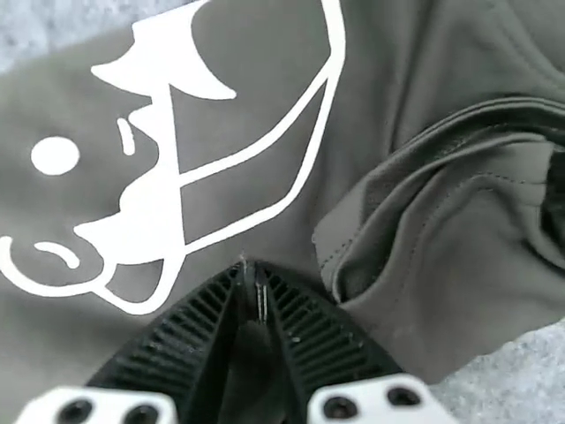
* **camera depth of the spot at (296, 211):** 126 millimeters
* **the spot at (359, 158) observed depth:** 126 millimeters
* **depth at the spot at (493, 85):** 121 millimeters
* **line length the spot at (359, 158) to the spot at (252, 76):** 42 millimeters
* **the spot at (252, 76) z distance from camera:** 122 millimeters
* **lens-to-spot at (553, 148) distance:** 114 millimeters
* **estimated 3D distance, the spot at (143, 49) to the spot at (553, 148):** 122 millimeters
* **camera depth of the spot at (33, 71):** 118 millimeters
